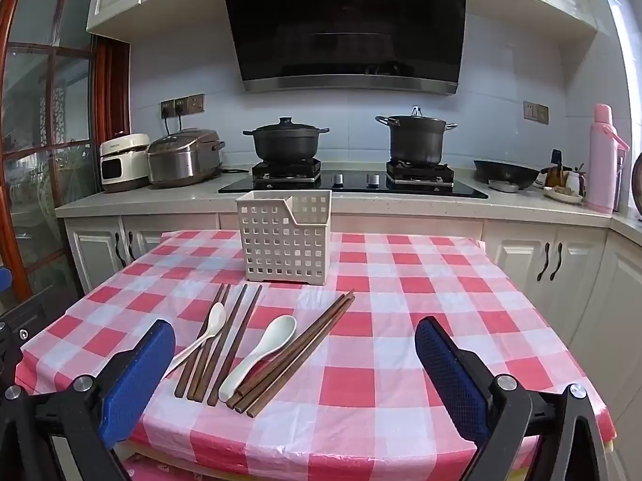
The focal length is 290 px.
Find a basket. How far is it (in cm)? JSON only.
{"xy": [284, 228], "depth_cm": 46.6}
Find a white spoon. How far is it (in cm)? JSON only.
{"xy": [282, 328], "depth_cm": 36.0}
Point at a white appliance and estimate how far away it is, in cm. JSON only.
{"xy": [122, 156], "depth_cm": 102.9}
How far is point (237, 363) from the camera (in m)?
0.32
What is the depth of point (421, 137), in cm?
83.5
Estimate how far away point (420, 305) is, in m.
0.41
